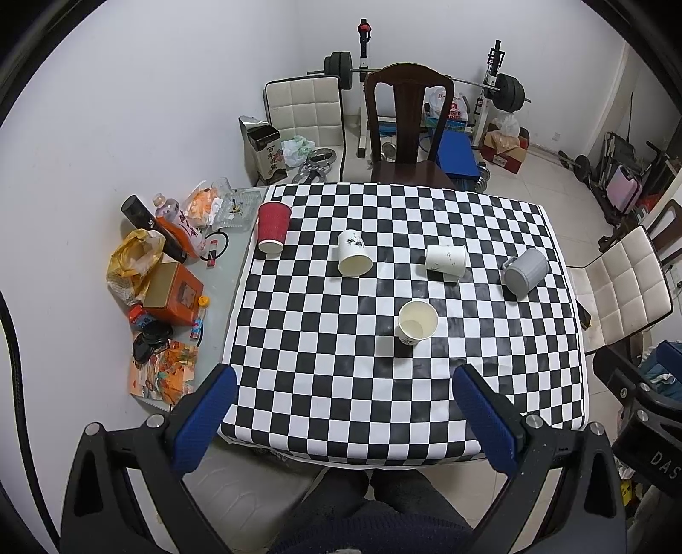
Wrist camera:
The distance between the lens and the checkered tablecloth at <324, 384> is 0.507 m.
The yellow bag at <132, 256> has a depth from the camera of 0.490 m.
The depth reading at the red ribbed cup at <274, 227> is 0.621 m.
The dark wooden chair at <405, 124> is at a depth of 1.123 m.
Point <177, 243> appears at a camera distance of 0.625 m.
